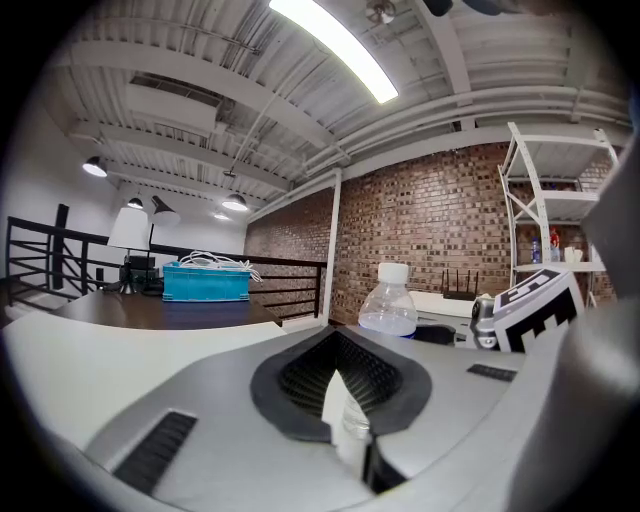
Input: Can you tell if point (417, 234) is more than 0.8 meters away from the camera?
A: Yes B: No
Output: A
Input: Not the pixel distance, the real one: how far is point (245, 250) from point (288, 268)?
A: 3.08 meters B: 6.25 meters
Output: A
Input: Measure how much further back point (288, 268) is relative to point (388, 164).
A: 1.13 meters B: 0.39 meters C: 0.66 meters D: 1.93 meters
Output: A
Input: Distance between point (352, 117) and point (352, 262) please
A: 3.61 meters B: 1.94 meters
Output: B
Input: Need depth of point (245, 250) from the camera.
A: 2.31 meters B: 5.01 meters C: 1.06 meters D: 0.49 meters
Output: B
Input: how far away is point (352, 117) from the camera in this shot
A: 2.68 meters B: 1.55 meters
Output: B
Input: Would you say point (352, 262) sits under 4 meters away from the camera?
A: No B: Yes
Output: B
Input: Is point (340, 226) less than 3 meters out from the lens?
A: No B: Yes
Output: B
